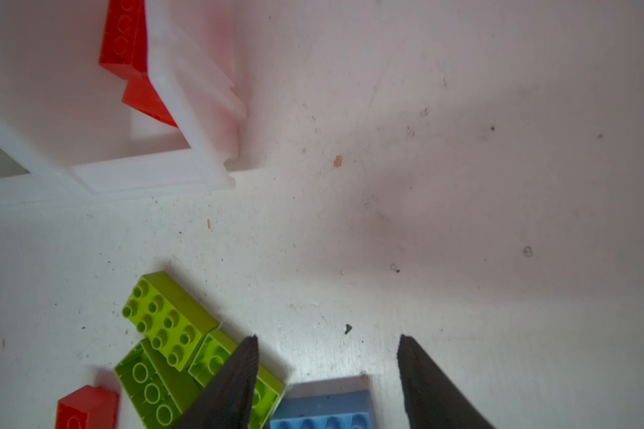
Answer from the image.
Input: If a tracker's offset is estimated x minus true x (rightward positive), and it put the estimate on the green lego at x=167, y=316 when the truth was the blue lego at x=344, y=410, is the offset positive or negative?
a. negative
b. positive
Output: a
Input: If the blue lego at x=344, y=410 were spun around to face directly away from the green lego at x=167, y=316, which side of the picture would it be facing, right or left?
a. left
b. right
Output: b
